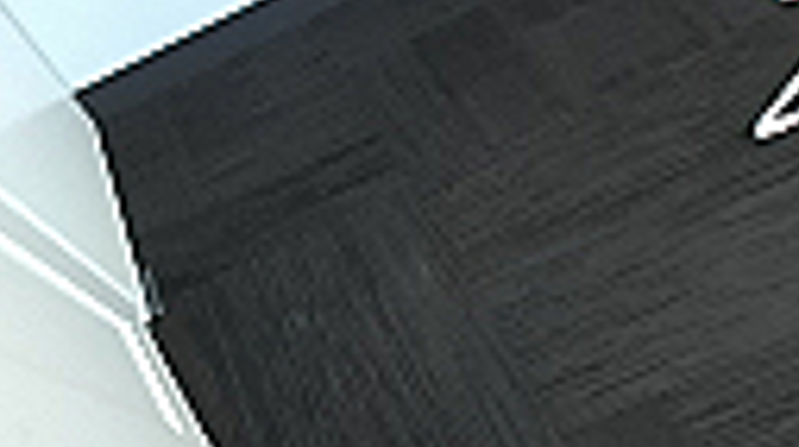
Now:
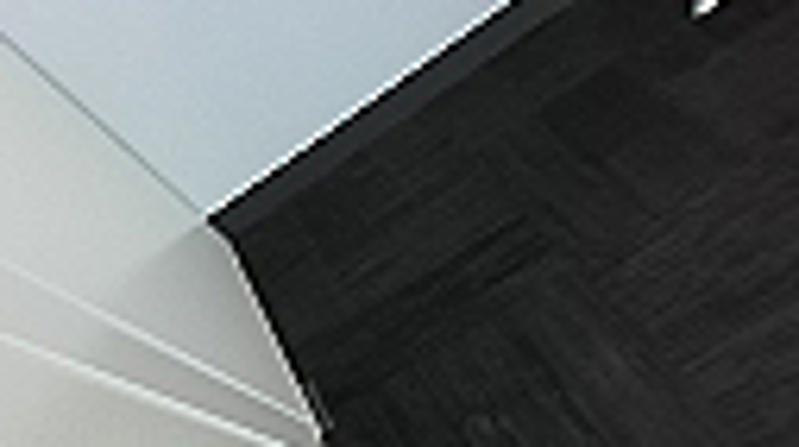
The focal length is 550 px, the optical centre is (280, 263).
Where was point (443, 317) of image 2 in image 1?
[285, 219]
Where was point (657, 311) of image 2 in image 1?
[469, 232]
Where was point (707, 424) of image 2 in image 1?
[486, 332]
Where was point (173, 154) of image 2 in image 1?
[35, 9]
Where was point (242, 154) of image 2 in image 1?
[115, 28]
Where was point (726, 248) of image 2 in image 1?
[537, 184]
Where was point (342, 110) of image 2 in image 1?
[229, 3]
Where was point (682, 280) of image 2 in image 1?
[496, 207]
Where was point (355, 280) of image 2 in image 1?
[211, 176]
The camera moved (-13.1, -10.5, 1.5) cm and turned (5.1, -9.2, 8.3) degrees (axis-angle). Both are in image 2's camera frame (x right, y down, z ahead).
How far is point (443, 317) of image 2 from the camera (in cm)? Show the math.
In image 1: (285, 219)
Lens distortion: small
Corrected for the turn = (285, 219) rotated by (-5.1, 9.2, -8.3) degrees = (371, 261)
Disparity in x = 371 - 443 = -72 px
Pixels from centre = 371 - 280 = 91 px
Depth = (focal length · move right - pixels from centre · move ahead) / disparity = (550 · (-13.1) - 91 · 1.5) / (-72) = (-7205 - 136.5) / (-72) = -7341.5 / (-72) = 102.0 cm
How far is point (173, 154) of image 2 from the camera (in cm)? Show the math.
In image 1: (35, 9)
Lens distortion: small
Corrected for the turn = (35, 9) rotated by (-5.1, 9.2, -8.3) degrees = (113, 107)
Disparity in x = 113 - 173 = -60 px
Pixels from centre = 113 - 280 = -167 px
Depth = (focal length · move right - pixels from centre · move ahead) / disparity = (550 · (-13.1) - (-167) · 1.5) / (-60) = (-7205 - (-250.5)) / (-60) = -6954.5 / (-60) = 115.9 cm
